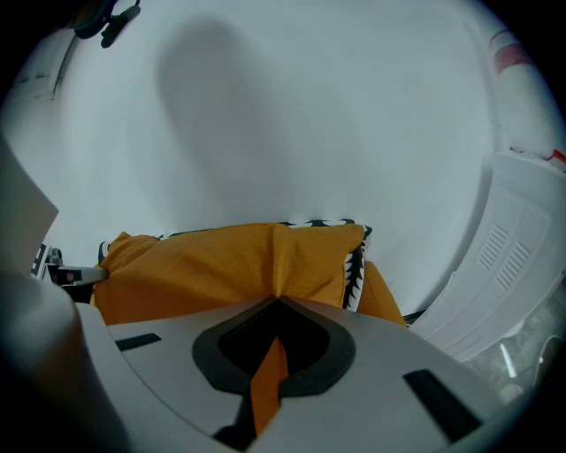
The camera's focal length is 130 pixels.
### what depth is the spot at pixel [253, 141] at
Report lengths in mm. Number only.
193

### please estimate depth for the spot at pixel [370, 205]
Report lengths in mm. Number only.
218

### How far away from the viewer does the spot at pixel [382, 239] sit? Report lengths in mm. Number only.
244

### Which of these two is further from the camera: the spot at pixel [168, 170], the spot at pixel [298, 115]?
spot at pixel [168, 170]

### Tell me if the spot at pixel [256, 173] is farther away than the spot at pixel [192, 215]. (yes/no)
no

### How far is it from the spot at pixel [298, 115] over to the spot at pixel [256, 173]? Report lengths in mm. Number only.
117

